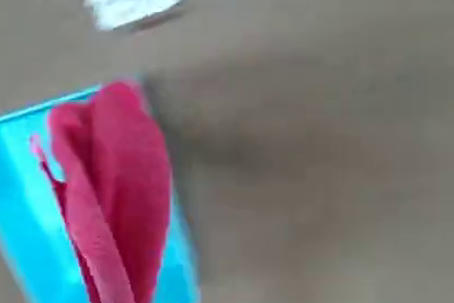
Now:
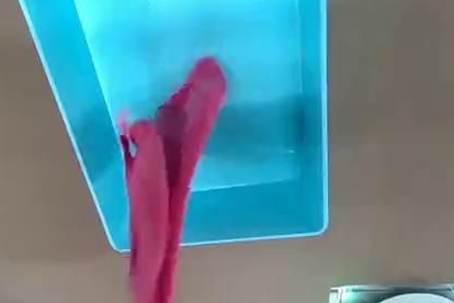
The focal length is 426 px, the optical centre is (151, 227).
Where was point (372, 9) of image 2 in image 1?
[207, 148]
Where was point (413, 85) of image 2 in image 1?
[250, 193]
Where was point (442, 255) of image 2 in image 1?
out of view
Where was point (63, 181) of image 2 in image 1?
[12, 274]
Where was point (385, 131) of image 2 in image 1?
[240, 225]
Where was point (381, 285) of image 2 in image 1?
out of view
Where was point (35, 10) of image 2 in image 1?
out of view
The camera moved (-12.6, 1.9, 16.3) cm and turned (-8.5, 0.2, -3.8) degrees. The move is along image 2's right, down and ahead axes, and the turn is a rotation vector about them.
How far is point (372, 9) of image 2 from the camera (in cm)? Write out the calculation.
Same point in image 1: (207, 148)
Lens distortion: small
Corrected for the turn = (207, 148) rotated by (8.5, -0.2, 3.8) degrees = (215, 84)
Parallax in x = 215 − 372 = -157 px
Pixels from centre = 215 − 151 = 64 px
Depth = (focal length × move right − pixels from centre × move ahead) / parallax = (426 × (-12.6) − 64 × 16.3) / (-157) = (-5367.6 − 1043.2) / (-157) = -6410.8 / (-157) = 40.8 cm
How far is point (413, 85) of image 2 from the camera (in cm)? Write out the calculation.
Same point in image 1: (250, 193)
Lens distortion: small
Corrected for the turn = (250, 193) rotated by (8.5, -0.2, 3.8) degrees = (255, 135)
Parallax in x = 255 − 413 = -158 px
Pixels from centre = 255 − 151 = 104 px
Depth = (focal length × move right − pixels from centre × move ahead) / parallax = (426 × (-12.6) − 104 × 16.3) / (-158) = (-5367.6 − 1695.2) / (-158) = -7062.8 / (-158) = 44.7 cm
